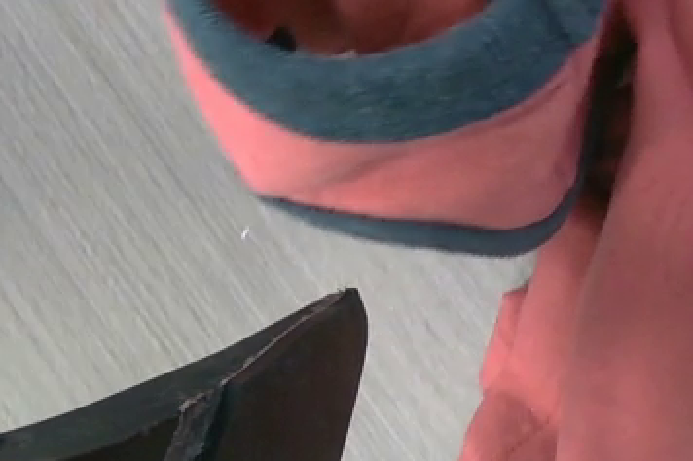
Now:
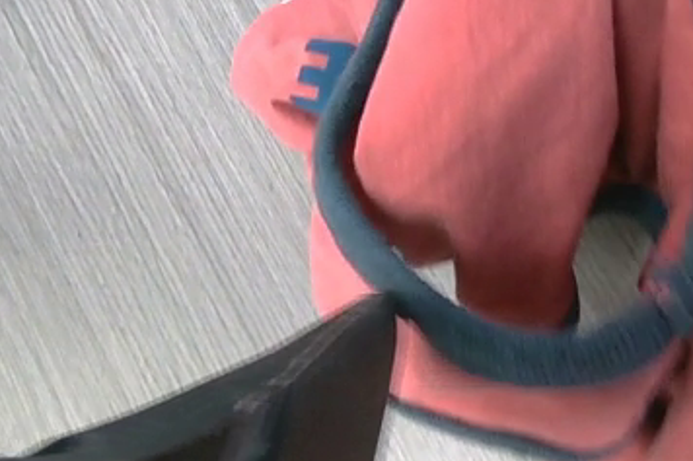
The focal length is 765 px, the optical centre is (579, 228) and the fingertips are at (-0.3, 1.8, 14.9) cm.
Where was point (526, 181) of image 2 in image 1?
out of view
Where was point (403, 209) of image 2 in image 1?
out of view
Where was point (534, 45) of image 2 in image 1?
out of view
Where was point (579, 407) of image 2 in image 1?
[485, 166]
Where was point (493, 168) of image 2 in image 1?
out of view
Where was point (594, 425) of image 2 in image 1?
[513, 188]
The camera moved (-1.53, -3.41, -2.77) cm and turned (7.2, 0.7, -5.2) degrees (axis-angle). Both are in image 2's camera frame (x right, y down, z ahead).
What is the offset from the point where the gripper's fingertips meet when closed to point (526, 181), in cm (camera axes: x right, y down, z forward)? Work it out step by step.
In image 1: out of view, so can't triangulate
Depth by eye ~ 14.8 cm
Right of the camera = (x - centre x) * depth / focal length = (526 - 579) * 14.8 / 765 = -1.0 cm
Down from the camera = (y - centre y) * depth / focal length = (181 - 228) * 14.8 / 765 = -0.9 cm
From the fingertips = (right, down, depth) - fingertips = (-1.0, -0.9, 14.8) - (-0.3, 1.8, 14.9) = (-0.7, -2.7, -0.1) cm
Would the fingertips close on that exact spot? no
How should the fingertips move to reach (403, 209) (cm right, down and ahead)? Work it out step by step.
In image 1: out of view, so can't triangulate
Depth by eye ~ 14.6 cm
Right of the camera = (x - centre x) * depth / focal length = (403 - 579) * 14.6 / 765 = -3.4 cm
Down from the camera = (y - centre y) * depth / focal length = (209 - 228) * 14.6 / 765 = -0.4 cm
From the fingertips = (right, down, depth) - fingertips = (-3.4, -0.4, 14.6) - (-0.3, 1.8, 14.9) = (-3.1, -2.2, -0.3) cm
Would the fingertips close on that exact spot? maybe
